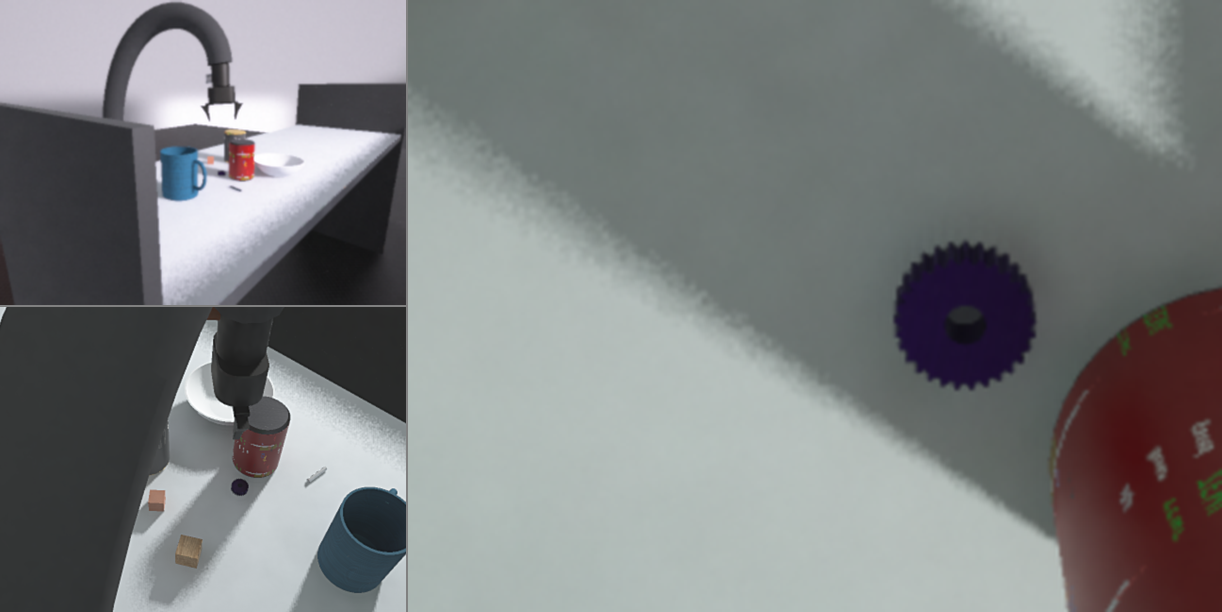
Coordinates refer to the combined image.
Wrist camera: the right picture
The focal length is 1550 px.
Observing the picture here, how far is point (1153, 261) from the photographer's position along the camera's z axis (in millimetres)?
287

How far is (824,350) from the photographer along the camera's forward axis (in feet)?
0.979

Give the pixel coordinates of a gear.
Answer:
[965,341]

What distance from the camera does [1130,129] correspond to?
0.278 metres

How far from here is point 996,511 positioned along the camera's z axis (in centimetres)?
30.9
